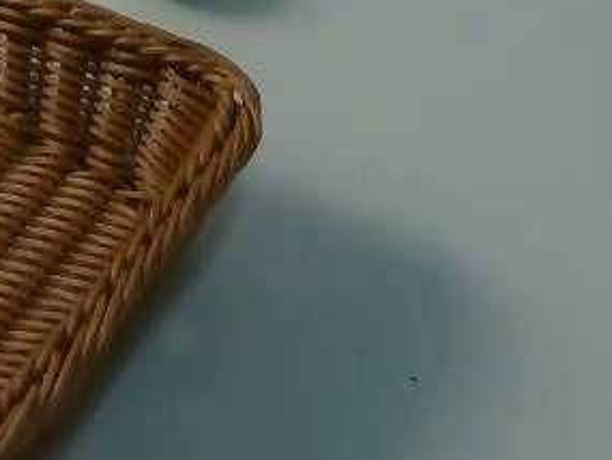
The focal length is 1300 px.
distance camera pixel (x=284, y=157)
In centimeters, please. 52.8 cm.
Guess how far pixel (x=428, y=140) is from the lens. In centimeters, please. 53.7 cm.
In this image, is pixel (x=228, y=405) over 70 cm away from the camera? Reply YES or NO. NO.
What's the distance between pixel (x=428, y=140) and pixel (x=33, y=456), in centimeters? 20.8 cm.
